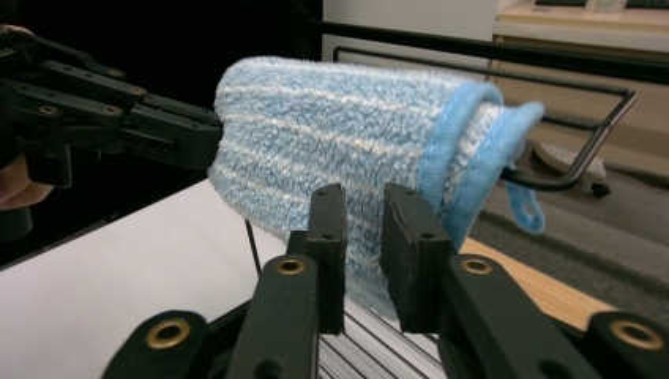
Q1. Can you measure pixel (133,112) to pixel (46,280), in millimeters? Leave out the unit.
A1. 410

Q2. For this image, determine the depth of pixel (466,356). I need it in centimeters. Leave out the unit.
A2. 6.8

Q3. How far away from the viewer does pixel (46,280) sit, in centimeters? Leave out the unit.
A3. 43.2

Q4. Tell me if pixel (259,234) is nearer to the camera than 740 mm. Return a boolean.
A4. True

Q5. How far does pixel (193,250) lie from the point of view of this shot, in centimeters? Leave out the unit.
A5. 46.5

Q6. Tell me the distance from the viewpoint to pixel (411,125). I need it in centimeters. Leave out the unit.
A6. 13.2

